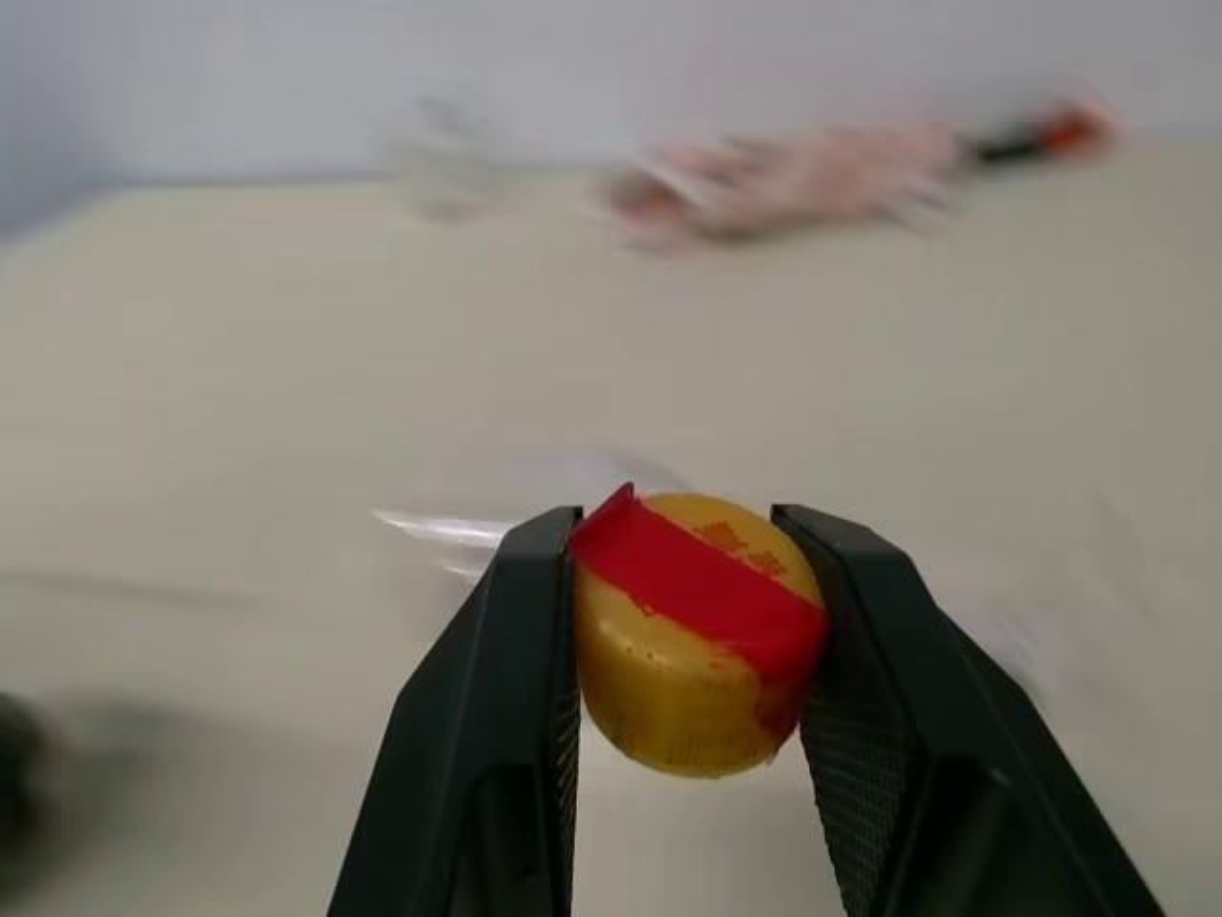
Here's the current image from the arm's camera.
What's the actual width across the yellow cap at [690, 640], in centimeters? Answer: 2.4cm
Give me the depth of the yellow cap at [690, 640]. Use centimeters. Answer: 7.0cm
